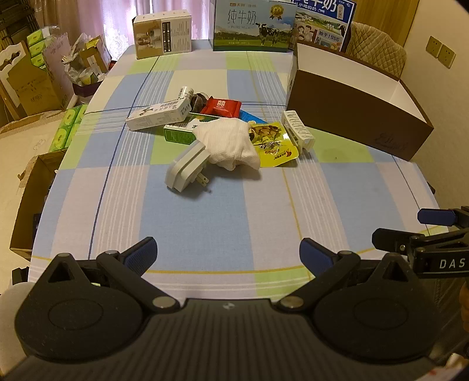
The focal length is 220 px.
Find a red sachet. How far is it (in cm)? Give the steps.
Pixel: (219, 107)
Opposite edges: (206, 105), (239, 110)
Size in the image = √((239 − 206)² + (110 − 105)²) = 33 px
True size ≈ 6.2 cm
Distance = focal length × true size ÷ size in the image = 220 × 6.2 ÷ 33 = 41.3 cm
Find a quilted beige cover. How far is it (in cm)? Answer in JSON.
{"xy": [370, 45], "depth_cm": 65.8}
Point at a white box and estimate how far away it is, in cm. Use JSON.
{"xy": [173, 111], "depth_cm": 33.2}
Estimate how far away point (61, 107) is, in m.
0.896
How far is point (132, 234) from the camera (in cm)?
27.3
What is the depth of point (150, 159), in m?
0.351
